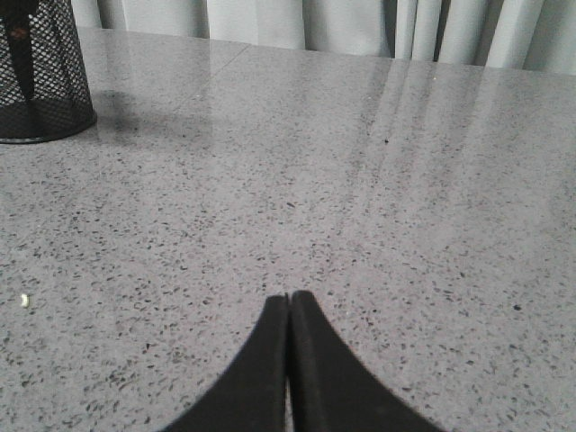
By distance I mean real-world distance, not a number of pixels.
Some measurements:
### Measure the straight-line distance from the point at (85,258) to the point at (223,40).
44.5 centimeters.

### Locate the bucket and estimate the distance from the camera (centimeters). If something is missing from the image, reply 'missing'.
(40,76), 31.6 centimeters

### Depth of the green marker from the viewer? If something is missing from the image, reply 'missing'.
missing

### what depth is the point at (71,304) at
19.0 centimeters.

